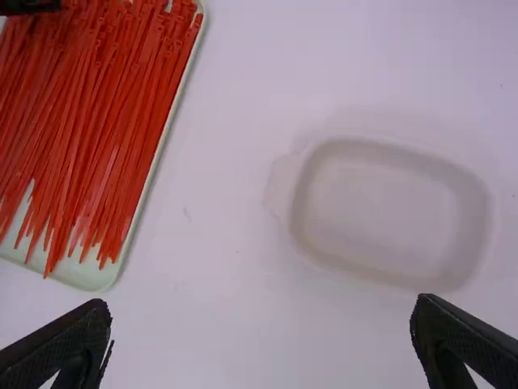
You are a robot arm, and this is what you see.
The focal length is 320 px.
The left/right displacement of the white dish at pixel (388, 211) relative to the tool tip is 13.5 centimetres right.
The remaining forward travel before the fingers are even with the white dish at pixel (388, 211) is 22.8 centimetres.
